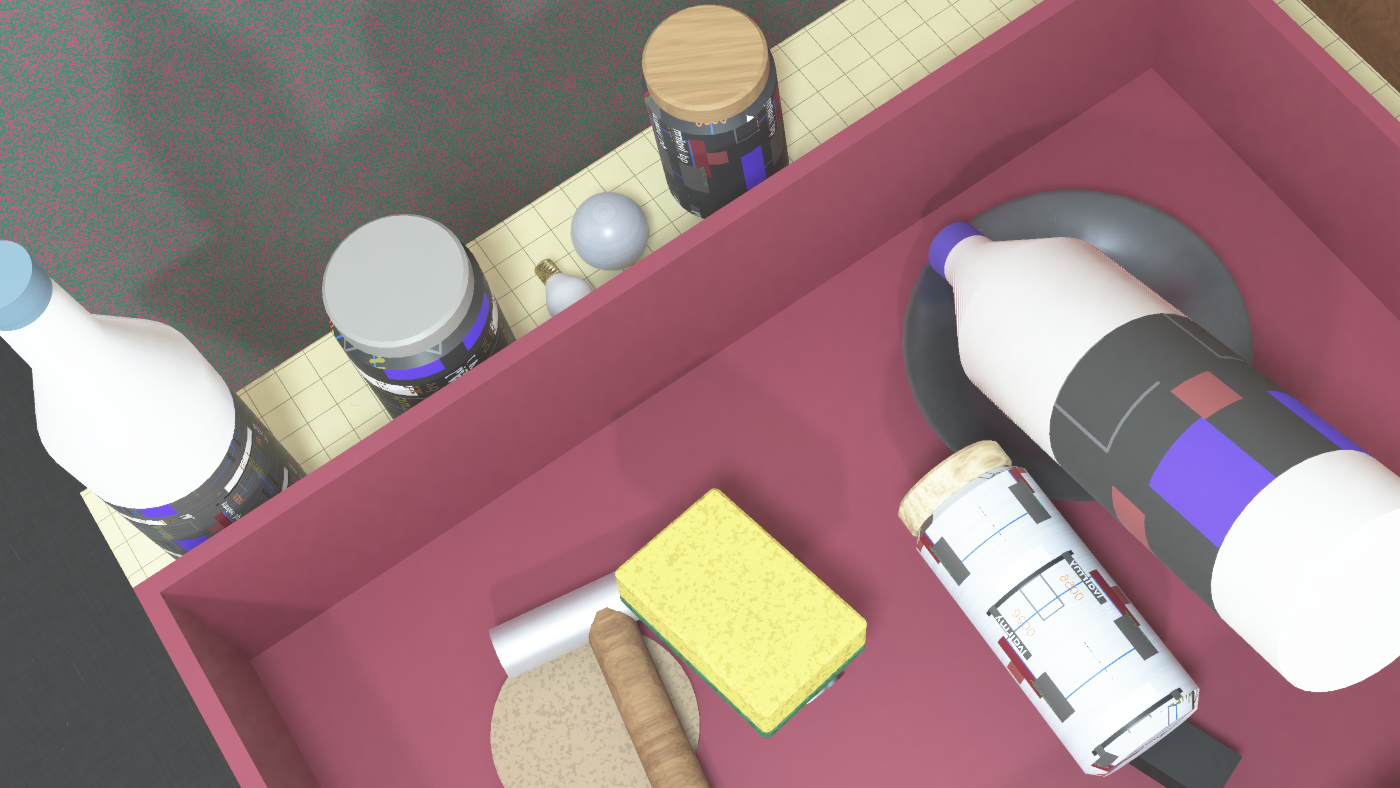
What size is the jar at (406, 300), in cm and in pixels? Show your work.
Physical size ≈ 8.3 cm
Endpoints: (359, 227), (456, 377)
Size in pixels = sqrt((456 - 359)^2 + (377 - 227)^2) = 179 px
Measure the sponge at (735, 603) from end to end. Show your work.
Physical size ≈ 10.1 cm
Endpoints: (661, 532), (823, 687)
Size in pixels = sqrt((823 - 661)^2 + (687 - 532)^2) = 224 px
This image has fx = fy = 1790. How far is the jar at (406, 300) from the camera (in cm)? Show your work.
Depth = focal length * physical size / size in pixels = 1790 * 8.3 / 179 = 83.0 cm
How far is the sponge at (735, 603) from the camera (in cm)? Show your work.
Depth = focal length * physical size / size in pixels = 1790 * 10.1 / 224 = 80.7 cm
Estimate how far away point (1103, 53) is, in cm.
94.0
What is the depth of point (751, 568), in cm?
80.1
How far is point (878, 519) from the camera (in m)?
0.903
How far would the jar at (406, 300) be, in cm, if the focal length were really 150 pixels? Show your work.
Depth = focal length * physical size / size in pixels = 150 * 8.3 / 179 = 7.0 cm
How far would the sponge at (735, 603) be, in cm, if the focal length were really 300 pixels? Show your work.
Depth = focal length * physical size / size in pixels = 300 * 10.1 / 224 = 13.5 cm
